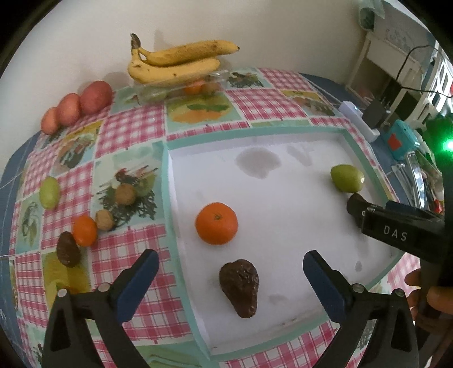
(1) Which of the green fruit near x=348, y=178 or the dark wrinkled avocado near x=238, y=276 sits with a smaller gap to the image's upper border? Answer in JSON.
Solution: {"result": "the green fruit"}
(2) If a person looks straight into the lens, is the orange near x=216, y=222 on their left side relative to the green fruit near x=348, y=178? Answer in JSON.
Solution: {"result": "no"}
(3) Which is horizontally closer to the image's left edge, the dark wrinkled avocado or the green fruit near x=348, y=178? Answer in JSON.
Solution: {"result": "the dark wrinkled avocado"}
